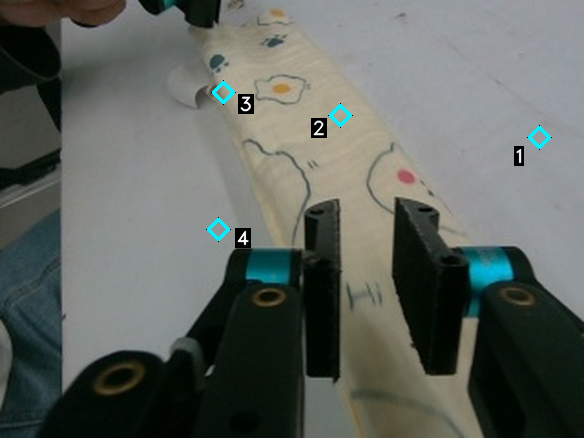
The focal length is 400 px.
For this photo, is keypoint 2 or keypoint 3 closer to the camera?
Keypoint 2.

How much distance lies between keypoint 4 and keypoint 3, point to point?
89 mm.

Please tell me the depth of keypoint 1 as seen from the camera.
176 mm.

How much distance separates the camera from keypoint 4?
211 mm.

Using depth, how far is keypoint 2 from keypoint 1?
97 mm.

